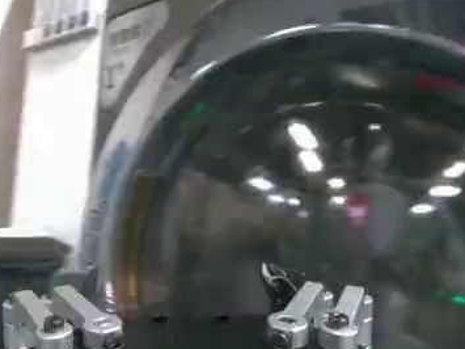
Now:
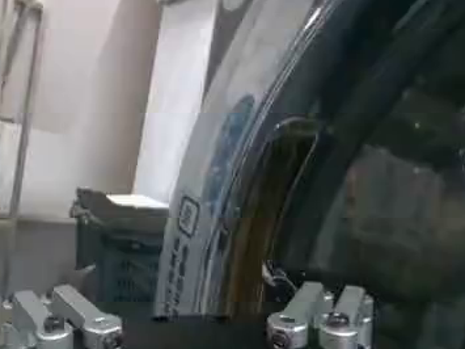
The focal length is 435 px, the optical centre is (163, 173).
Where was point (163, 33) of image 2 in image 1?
[29, 76]
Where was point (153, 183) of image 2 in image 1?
[30, 213]
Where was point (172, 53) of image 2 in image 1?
[38, 93]
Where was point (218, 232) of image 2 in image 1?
[110, 227]
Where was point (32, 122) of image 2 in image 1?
out of view
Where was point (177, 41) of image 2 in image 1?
[43, 83]
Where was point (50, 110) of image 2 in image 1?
out of view
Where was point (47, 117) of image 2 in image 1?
out of view
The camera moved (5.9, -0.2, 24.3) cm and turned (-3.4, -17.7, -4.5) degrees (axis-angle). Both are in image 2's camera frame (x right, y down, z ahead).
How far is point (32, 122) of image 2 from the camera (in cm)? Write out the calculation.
In image 1: out of view, so can't triangulate
Depth by eye: about 134.1 cm
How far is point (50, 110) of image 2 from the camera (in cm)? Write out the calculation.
In image 1: out of view, so can't triangulate
Depth by eye: about 136.4 cm
